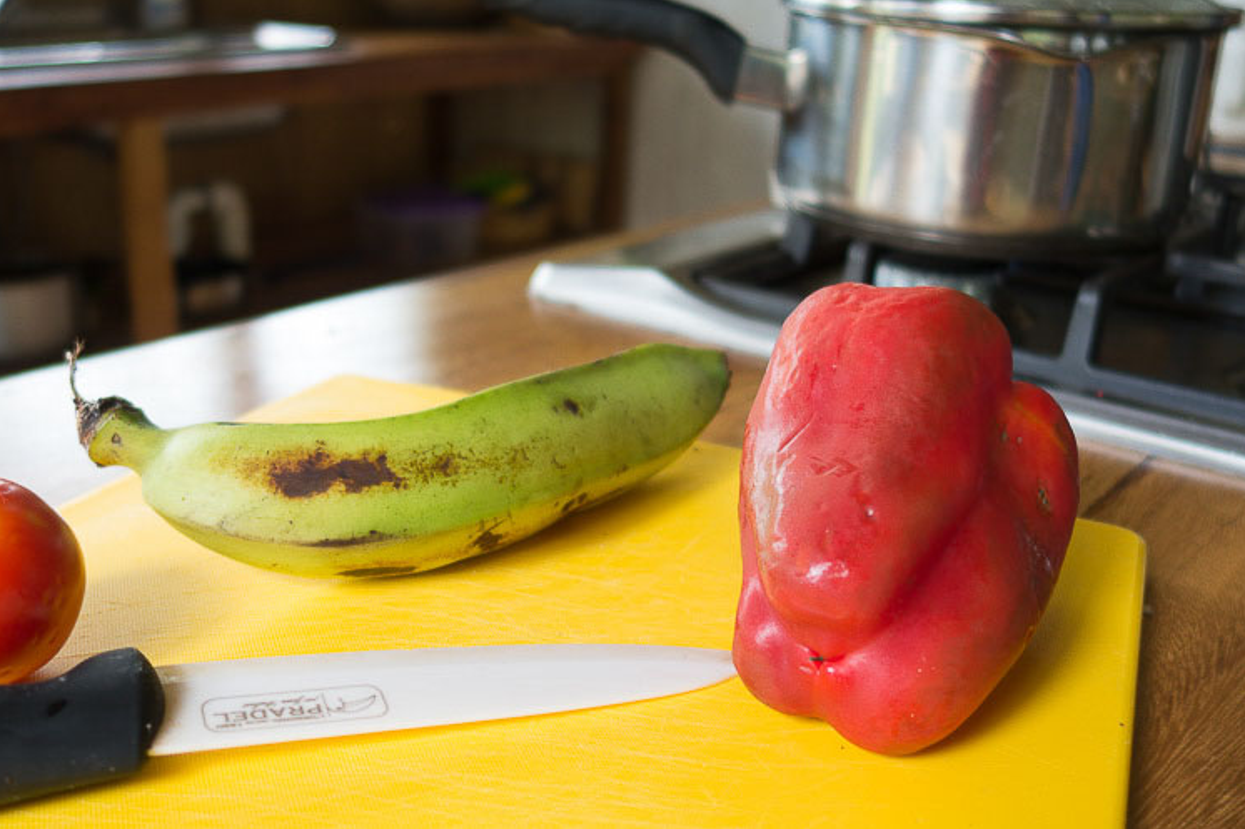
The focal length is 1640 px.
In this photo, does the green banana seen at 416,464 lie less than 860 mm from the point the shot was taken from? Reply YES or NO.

YES

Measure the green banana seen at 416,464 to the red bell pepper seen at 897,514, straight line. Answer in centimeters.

That's roughly 14.2 cm.

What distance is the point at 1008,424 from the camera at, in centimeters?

I'd say 40.3 cm.

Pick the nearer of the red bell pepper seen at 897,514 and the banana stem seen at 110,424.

Pretty sure it's the red bell pepper.

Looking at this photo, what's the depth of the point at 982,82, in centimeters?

It's roughly 57.7 cm from the lens.

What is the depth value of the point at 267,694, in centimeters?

It's about 39.9 cm away.

